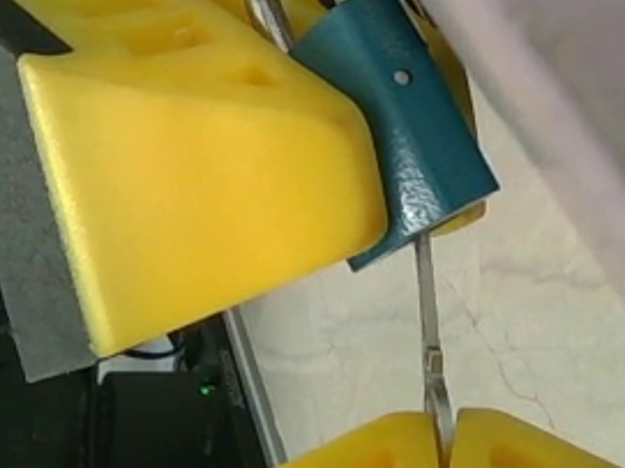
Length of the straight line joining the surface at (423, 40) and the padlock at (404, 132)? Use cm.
1.0
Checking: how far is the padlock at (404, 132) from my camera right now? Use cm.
8.9
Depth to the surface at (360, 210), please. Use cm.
9.2
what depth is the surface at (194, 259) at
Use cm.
9.8
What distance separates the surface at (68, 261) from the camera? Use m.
0.104
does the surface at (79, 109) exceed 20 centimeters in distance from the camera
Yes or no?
no
